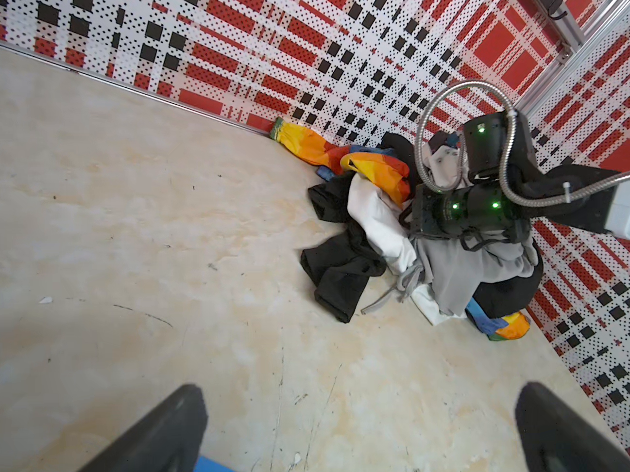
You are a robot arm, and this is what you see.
Q1. Does the camera see pixel (x=71, y=22) from a shorter distance than pixel (x=541, y=431)? Answer yes or no.
A1. no

Q2. Give me the direct distance from pixel (x=71, y=22) to pixel (x=377, y=206).
A2. 470mm

Q3. How far does the camera sit from pixel (x=377, y=206)?
A3. 481mm

Q4. I need the actual distance from pixel (x=302, y=349) to pixel (x=251, y=108), not the on-screen one.
A4. 443mm

Q5. Is pixel (x=251, y=108) set back farther from the camera than pixel (x=302, y=349)? Answer yes or no.
A5. yes

Q6. At what distance from the camera does pixel (x=589, y=276) appear?
A6. 625mm

Q7. Find the distance between pixel (x=291, y=285) and the camera.
A7. 399mm

